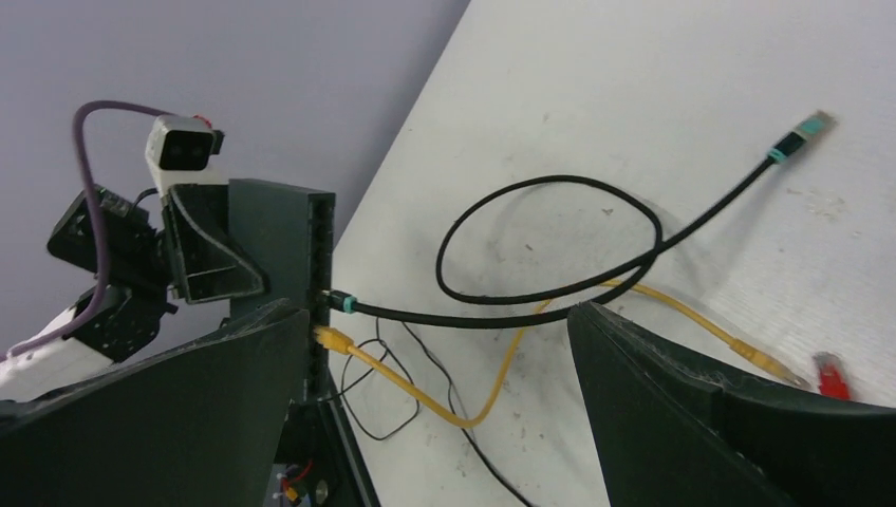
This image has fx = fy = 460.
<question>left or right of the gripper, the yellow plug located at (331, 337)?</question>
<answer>Left.</answer>
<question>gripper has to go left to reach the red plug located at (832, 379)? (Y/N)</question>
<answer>N.</answer>
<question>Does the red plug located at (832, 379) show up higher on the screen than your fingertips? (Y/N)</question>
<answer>N.</answer>
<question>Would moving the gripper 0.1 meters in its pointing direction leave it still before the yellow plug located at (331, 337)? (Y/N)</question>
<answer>N.</answer>
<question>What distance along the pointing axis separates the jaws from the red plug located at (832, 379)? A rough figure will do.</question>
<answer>~3 centimeters.</answer>
